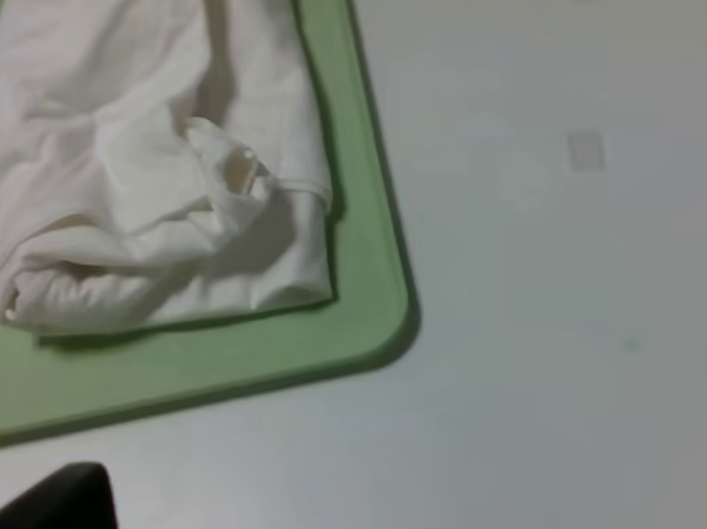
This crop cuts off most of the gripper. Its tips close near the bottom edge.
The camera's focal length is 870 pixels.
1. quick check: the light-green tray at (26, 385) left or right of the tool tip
Left
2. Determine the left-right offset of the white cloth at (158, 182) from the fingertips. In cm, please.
Left by 14.2 cm
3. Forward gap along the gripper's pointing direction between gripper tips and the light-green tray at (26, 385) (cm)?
29.6 cm
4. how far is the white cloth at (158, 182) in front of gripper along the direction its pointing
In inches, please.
13.4 in
